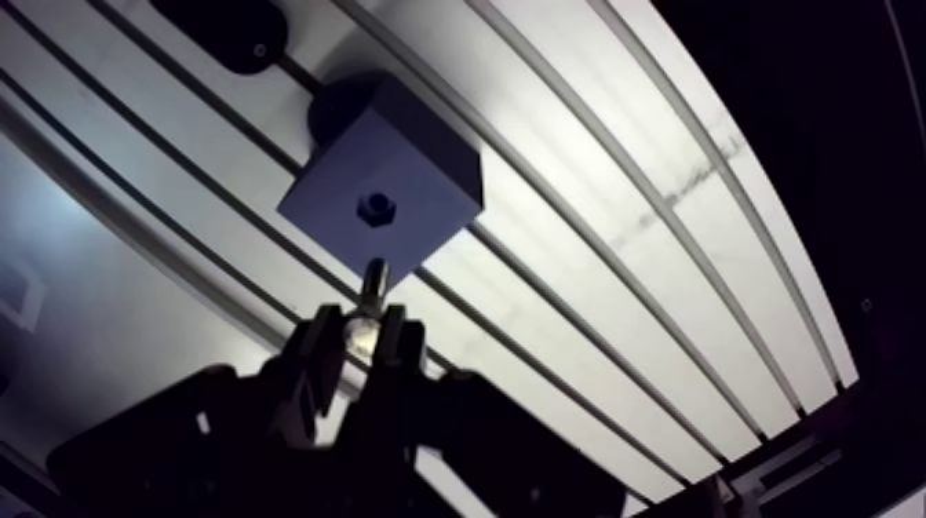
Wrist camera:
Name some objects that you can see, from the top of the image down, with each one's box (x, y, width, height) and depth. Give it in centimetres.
1. black plastic part: [307, 72, 83, 77], 28.3 cm
2. gray block with hole: [278, 74, 206, 214], 24.6 cm

